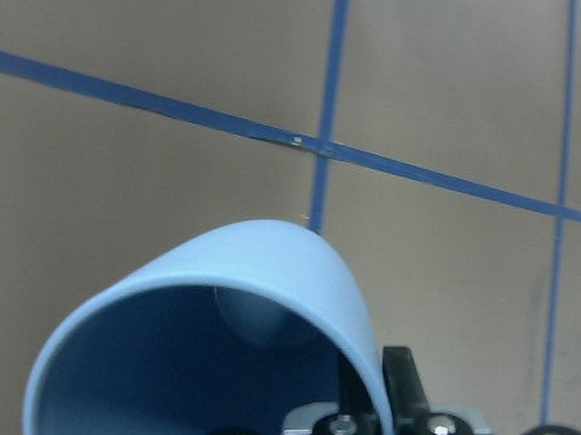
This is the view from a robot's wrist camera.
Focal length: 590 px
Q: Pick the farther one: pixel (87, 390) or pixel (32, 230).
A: Pixel (32, 230).
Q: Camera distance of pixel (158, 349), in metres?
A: 0.188 meters.
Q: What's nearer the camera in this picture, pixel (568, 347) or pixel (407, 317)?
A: Pixel (407, 317).
